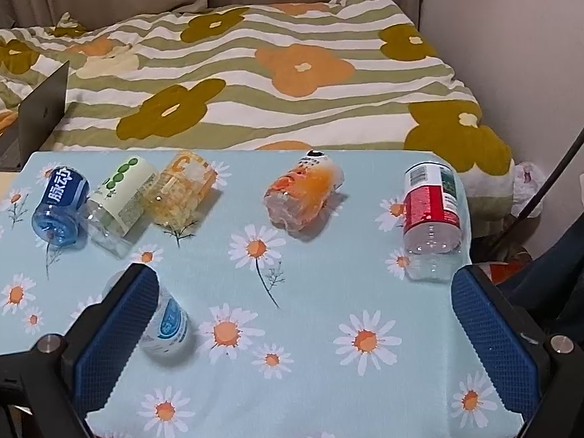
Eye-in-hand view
1. If image x increased to the left instead, would the x of the blue cup at pixel (x=60, y=204) minus the x of the yellow cup at pixel (x=182, y=195) be positive or negative?
Positive
2. If this photo were flipped left to right, which half would the red cup at pixel (x=432, y=214) appear in, right or left?
Left
